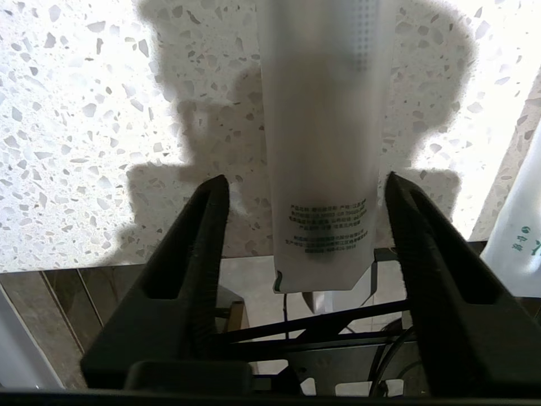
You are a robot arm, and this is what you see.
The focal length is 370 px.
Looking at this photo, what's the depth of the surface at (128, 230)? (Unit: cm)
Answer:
13.8
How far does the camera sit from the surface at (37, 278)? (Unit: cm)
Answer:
49.3
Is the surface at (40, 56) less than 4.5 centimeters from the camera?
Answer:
no
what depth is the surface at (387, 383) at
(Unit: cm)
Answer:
27.1
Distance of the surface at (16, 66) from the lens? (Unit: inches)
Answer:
4.4
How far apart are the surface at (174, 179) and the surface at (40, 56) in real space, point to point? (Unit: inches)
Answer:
2.1
